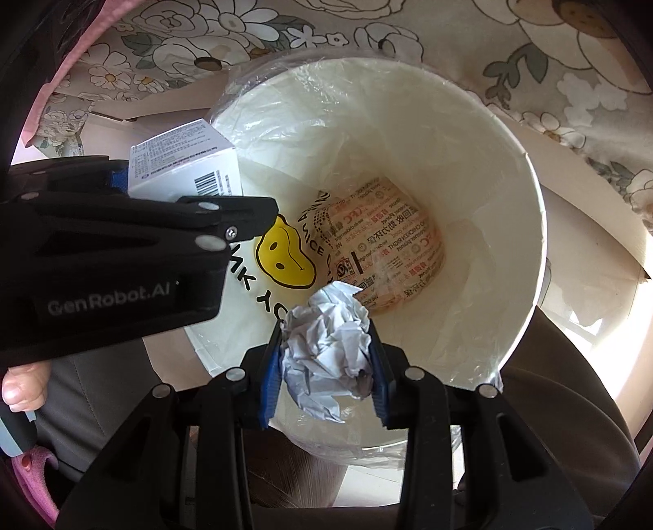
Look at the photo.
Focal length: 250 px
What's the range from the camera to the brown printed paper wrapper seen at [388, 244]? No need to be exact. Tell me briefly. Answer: The brown printed paper wrapper seen at [388, 244] lies at roughly 39 cm from the camera.
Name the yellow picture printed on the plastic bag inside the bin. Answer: A smiley face
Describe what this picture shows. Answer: Black grippers hold a crumpled white paper ball and a small white box over a lined round bin containing a plastic bag and a printed wrapper, with floral fabric behind.
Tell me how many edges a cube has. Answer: A cube has 12 edges.
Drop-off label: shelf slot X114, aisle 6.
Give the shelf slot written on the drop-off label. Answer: X114
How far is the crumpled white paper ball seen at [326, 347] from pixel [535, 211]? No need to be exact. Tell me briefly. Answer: Straight-line distance, the crumpled white paper ball seen at [326, 347] to pixel [535, 211]: 12 cm.
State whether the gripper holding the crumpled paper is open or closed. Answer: Closed around the paper
